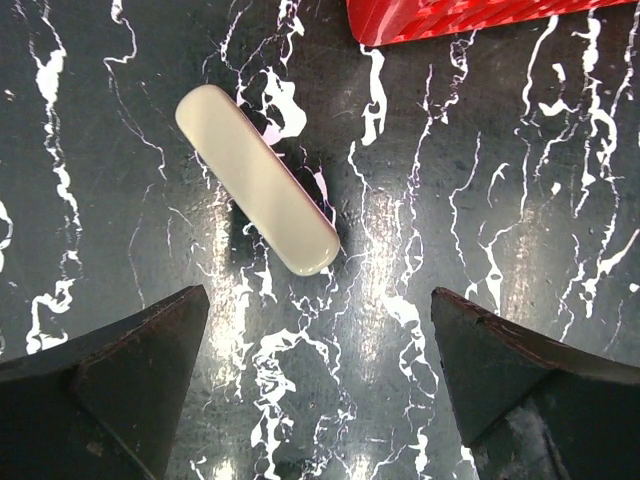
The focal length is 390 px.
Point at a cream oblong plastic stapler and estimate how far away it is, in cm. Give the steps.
Position in the image: (216, 127)
Opposite edges: (188, 93), (325, 266)
Apparent span = √((325 − 188)² + (266 − 93)²) = 221 px
True span ≈ 10.3 cm
Depth = focal length × true span / apparent span = 390 × 10.3 / 221 = 18.2 cm
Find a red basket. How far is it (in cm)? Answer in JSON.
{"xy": [381, 22], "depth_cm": 17.0}
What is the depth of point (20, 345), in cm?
23.4
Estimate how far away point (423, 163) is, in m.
0.23
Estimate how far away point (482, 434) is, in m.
0.10
